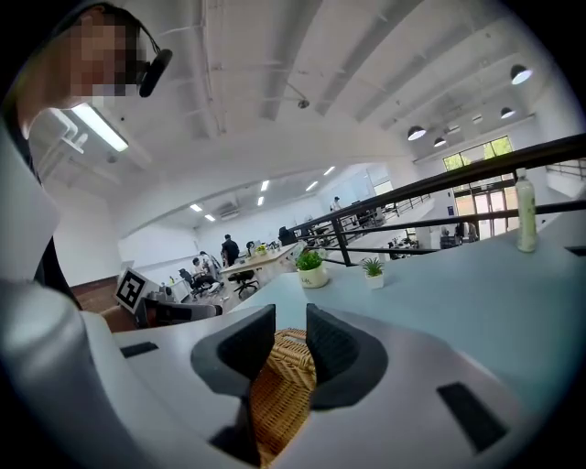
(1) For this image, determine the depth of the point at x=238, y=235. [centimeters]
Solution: About 469.1 centimeters.
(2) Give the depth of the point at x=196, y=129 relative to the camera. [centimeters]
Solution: Roughly 189.0 centimeters.
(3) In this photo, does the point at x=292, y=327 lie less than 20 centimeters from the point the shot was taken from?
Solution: no
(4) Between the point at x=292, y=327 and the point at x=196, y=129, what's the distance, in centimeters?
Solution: Roughly 329.5 centimeters in a straight line.
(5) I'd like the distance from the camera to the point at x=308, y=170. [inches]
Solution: I'd estimate 117.0 inches.
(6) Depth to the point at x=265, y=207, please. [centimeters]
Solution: About 495.9 centimeters.
